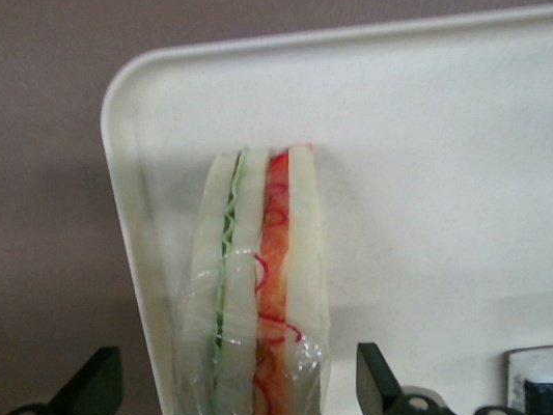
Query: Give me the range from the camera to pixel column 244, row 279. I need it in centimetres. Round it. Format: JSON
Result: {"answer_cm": 12}
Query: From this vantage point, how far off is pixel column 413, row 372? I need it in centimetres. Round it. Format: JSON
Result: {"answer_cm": 21}
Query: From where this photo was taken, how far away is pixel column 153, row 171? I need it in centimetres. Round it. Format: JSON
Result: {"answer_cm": 20}
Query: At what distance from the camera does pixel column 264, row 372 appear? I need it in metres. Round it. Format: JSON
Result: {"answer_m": 0.11}
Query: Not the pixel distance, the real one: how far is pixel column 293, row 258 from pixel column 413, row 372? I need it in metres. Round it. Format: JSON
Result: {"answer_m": 0.13}
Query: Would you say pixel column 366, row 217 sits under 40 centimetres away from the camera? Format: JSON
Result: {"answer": true}
